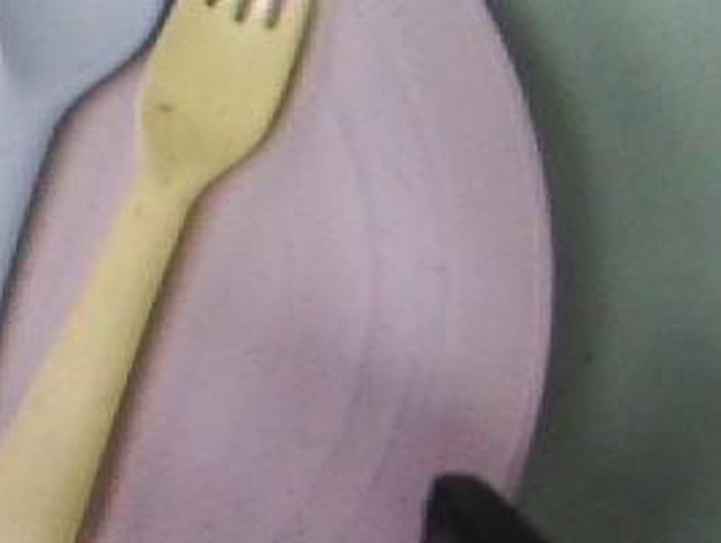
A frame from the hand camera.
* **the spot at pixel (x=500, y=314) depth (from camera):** 22.8 cm
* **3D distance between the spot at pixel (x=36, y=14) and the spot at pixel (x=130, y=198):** 3.8 cm
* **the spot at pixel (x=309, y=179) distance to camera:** 24.4 cm
